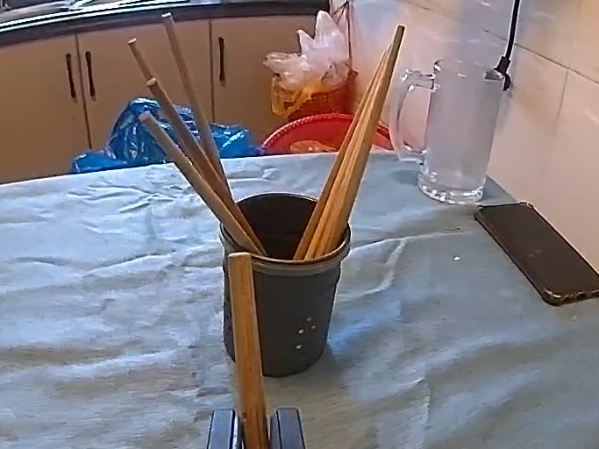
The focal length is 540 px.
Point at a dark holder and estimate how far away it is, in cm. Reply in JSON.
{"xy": [292, 293], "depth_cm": 32.5}
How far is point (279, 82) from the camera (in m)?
1.297
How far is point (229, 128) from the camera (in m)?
0.895
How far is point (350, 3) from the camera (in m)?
1.247
